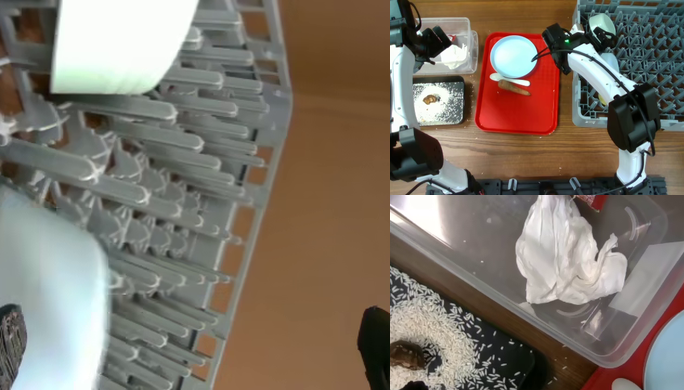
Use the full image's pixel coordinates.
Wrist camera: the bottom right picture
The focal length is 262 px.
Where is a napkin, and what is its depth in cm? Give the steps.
Pixel: (569, 259)
Endpoints: (520, 235), (627, 265)
Apparent span = sqrt((627 - 520)^2 + (265 - 235)^2) = 111 px
Physical span: about 11.8 cm
Distance = focal length * physical span / apparent span = 262 * 11.8 / 111 = 27.9 cm
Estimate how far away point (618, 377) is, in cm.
31.8
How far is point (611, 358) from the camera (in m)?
0.207
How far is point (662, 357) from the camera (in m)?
0.324
